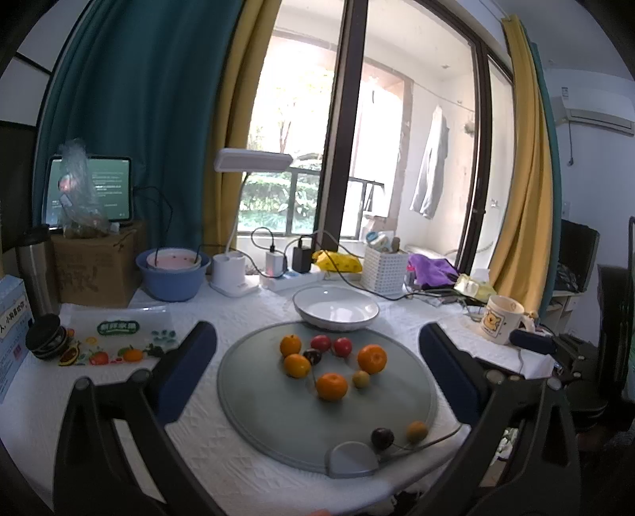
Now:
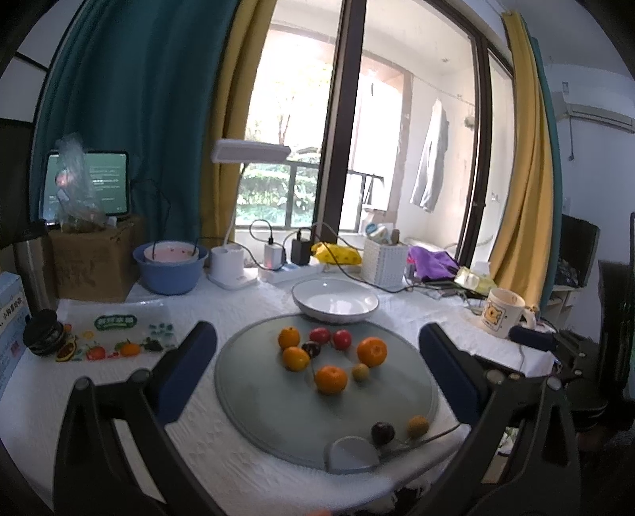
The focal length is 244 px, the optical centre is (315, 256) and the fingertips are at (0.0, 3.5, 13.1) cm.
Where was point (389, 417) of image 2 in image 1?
[388, 422]
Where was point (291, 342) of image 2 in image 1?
[292, 349]
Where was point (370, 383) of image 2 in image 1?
[371, 389]
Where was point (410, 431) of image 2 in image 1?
[410, 436]
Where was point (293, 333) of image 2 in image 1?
[294, 341]
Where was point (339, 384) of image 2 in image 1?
[340, 391]
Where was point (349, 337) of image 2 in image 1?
[350, 345]
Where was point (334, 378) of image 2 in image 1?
[334, 385]
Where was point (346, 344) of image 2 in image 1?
[347, 352]
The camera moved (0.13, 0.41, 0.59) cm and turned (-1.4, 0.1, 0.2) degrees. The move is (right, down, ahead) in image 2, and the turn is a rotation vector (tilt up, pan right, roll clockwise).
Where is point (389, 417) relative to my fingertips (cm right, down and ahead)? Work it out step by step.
Match in image 1: (388, 422)
Lens distortion: too large to triangulate
Estimated depth ≈ 23.6 cm
Right of the camera ≈ 8.8 cm
Down from the camera ≈ 19.2 cm
Offset = (right, down, depth) − fingertips = (8.8, 19.2, 23.6) − (0.0, 3.5, 13.1) = (8.8, 15.7, 10.5) cm
If I closed now, would that point be between the fingertips? no
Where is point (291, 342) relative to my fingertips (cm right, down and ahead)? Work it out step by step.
Match in image 1: (292, 349)
Lens distortion: small
Corrected for the turn = (292, 349) rotated by (1.4, -0.1, -0.2) degrees = (292, 342)
Parallax in x = 292 − 291 = 1 px, too small to triangulate
Estimated depth ≈ 33.3 cm
Right of the camera ≈ -3.4 cm
Down from the camera ≈ 12.3 cm
Offset = (right, down, depth) − fingertips = (-3.4, 12.3, 33.3) − (0.0, 3.5, 13.1) = (-3.4, 8.8, 20.2) cm
If I closed now, would that point be between the fingertips? no
